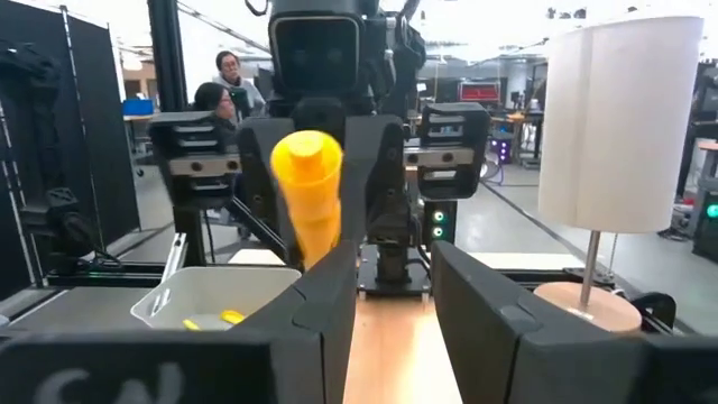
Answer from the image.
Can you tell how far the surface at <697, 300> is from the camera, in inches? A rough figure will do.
It's 89 in away.
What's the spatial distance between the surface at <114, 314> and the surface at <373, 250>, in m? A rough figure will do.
Estimated: 0.48 m.
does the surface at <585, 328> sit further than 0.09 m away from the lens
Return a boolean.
False
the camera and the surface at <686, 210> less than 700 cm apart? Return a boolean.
True
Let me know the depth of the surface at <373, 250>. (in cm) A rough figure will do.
It's about 77 cm away.
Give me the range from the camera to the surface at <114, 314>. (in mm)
Close to 610 mm.
